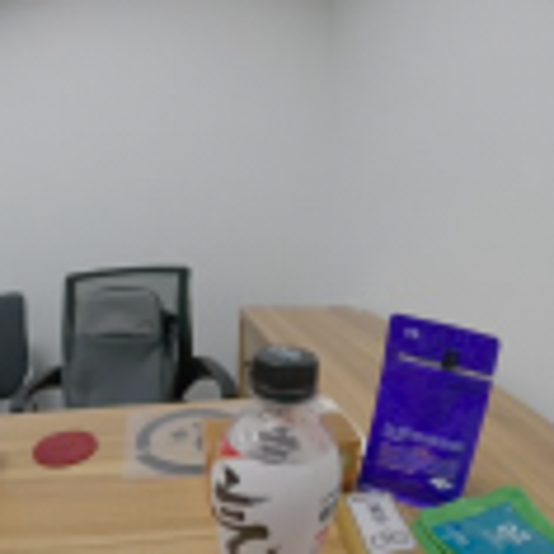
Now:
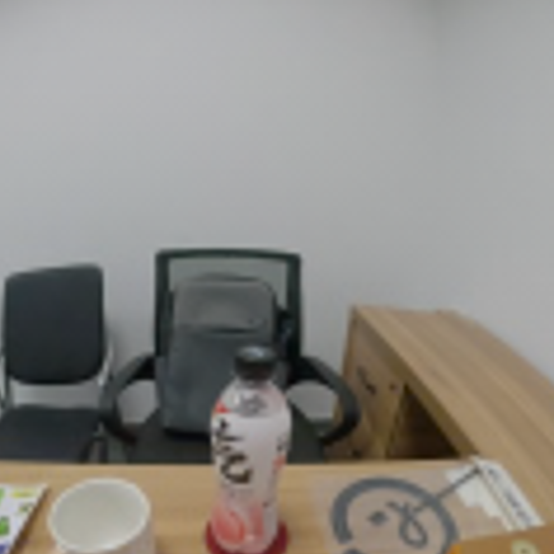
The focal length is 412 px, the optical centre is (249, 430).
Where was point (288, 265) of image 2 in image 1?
[179, 276]
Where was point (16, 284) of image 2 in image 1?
out of view
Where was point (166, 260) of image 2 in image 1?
[74, 281]
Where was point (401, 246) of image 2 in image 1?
[298, 255]
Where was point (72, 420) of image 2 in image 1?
out of view
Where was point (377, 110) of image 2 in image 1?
[268, 130]
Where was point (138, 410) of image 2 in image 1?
hidden
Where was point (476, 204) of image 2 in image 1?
[361, 203]
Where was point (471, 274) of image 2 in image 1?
[361, 269]
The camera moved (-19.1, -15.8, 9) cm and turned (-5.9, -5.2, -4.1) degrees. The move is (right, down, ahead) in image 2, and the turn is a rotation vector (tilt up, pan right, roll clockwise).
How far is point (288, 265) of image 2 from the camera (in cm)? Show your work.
Same point in image 1: (179, 276)
Lens distortion: too large to triangulate
Depth ≈ 110.6 cm
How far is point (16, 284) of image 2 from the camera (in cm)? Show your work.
Same point in image 1: out of view, so can't triangulate
Depth ≈ 114.2 cm
